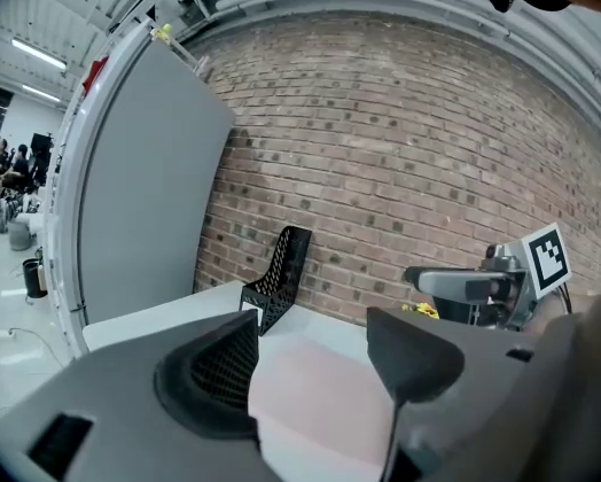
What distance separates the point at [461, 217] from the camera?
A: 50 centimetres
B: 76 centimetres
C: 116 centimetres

A

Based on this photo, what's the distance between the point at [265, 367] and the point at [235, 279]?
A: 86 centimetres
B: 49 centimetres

B

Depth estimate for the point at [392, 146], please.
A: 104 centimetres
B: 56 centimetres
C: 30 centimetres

B

